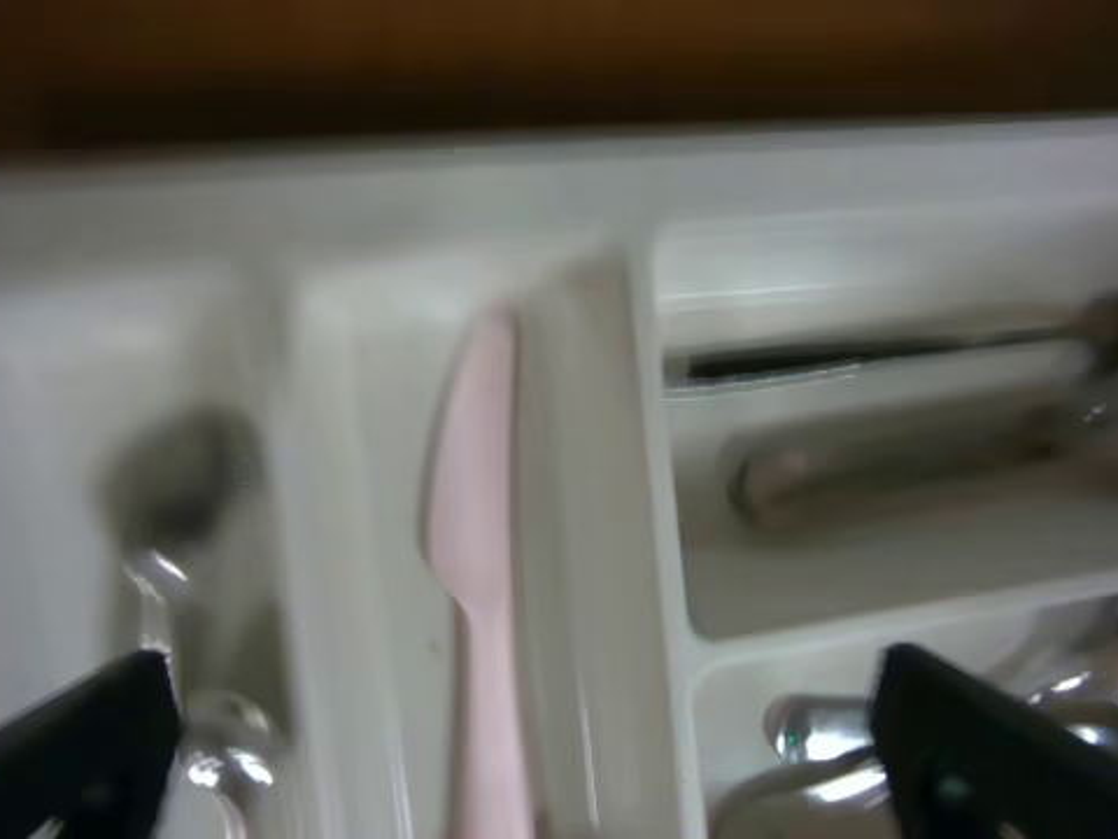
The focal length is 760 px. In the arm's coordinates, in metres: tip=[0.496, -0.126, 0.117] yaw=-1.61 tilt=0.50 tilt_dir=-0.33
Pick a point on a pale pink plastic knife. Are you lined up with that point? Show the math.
Pale pink plastic knife: at (469, 537)
Spot straight below the gripper: (461, 551)
Offset right in the picture ≈ 0.002 m
Offset up in the picture ≈ 0.004 m
Picture right, in the arm's axes = (cos(yaw), sin(yaw)) = (cos(-1.61), sin(-1.61)) = (-0.039, -0.999)
Picture up, in the arm's axes = (-sin(yaw), cos(yaw)) = (0.999, -0.039)
Move = offset right · picture right + offset up · picture up = 0.002 · (-0.039, -0.999) + 0.004 · (0.999, -0.039) = (0.004, -0.002) m
Target = tip + move = (0.496, -0.126) + (0.004, -0.002) = (0.500, -0.128) m
Length of the move = √(0.004² + (-0.002)²) = 0.004 m
Lined up (within 0.02 m)? 0.004 < 0.02, so yes
